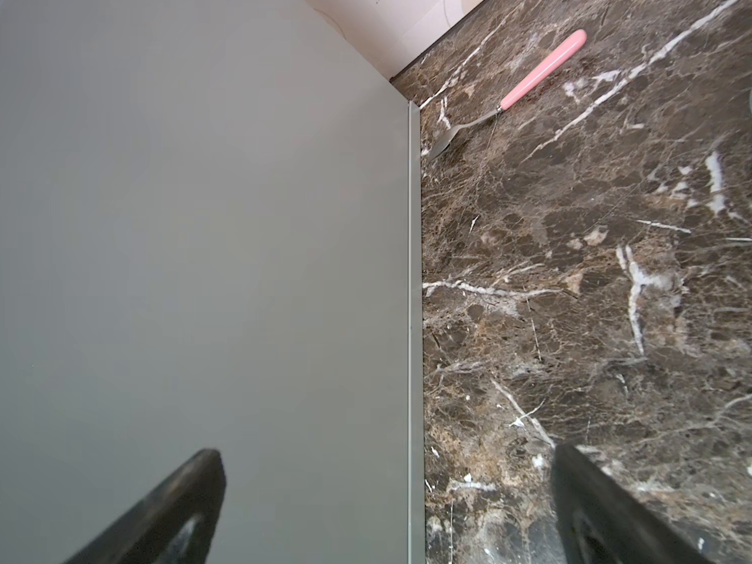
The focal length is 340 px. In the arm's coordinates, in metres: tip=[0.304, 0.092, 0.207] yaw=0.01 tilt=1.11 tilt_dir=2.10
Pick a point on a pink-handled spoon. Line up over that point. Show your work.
Pink-handled spoon: pixel (530, 79)
Where the gripper would land: (591, 445)
Error right in the image ≈ 0.020 m, after correcting for the viewing angle (in raw pixels, the point is left of the landing spot)
Error up in the image ≈ 0.293 m
Image right, in the arm's axes = (cos(yaw), sin(yaw)) = (cos(0.01), sin(0.01)) = (1.000, 0.010)
Image up, in the arm's axes = (-sin(yaw), cos(yaw)) = (-0.010, 1.000)
Move = error right * image right + error up * image up = 0.020 * (1.000, 0.010) + 0.293 * (-0.010, 1.000) = (0.017, 0.293) m
Goal = tip + move = (0.304, 0.092) + (0.017, 0.293) = (0.321, 0.385) m
Distance to move = sqrt(0.017^2 + 0.293^2) = 0.293 m
Already lined up (within 0.02 m)? 0.293 >= 0.02, so no
